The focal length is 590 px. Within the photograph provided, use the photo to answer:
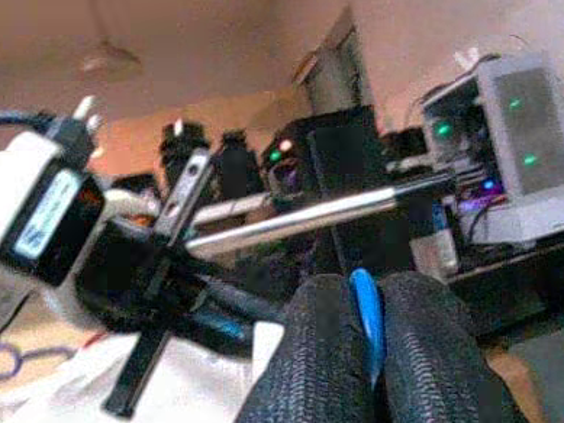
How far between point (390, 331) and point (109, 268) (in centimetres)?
20.6

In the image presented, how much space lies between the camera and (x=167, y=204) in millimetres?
281

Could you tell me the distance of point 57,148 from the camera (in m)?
0.23

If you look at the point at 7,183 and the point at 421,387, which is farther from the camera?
the point at 7,183

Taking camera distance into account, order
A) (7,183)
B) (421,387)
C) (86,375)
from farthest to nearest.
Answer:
1. (86,375)
2. (7,183)
3. (421,387)

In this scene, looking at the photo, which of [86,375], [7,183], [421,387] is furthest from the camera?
[86,375]

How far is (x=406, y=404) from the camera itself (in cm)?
6.2

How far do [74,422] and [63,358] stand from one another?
0.457ft

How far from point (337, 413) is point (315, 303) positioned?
0.02m

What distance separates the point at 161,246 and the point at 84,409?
19.08 inches

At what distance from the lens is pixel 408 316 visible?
2.97 inches

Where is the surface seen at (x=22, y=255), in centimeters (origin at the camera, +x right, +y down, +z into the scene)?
(-9.8, 1.7, 22.6)

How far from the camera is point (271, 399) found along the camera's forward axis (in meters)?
0.06

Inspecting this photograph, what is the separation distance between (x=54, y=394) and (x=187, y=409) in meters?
0.15

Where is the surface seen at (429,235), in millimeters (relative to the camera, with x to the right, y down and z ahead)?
(133, 22, 512)

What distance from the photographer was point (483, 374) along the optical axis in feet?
0.21

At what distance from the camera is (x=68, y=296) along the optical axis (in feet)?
0.85

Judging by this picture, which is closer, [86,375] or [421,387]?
[421,387]

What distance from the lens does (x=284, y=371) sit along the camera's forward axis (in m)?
0.07

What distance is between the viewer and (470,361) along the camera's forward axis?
65 millimetres

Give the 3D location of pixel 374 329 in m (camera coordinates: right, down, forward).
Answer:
(0.012, 0.015, 0.075)
